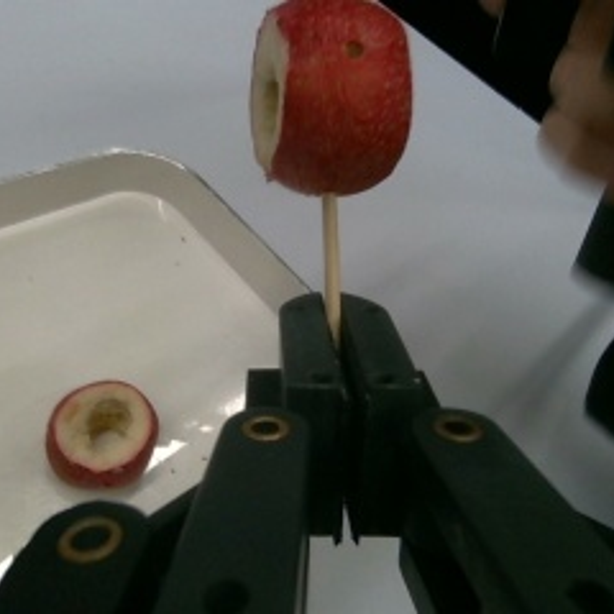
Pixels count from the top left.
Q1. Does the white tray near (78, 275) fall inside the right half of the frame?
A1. No.

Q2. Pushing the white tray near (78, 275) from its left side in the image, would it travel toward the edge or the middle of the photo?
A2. The middle.

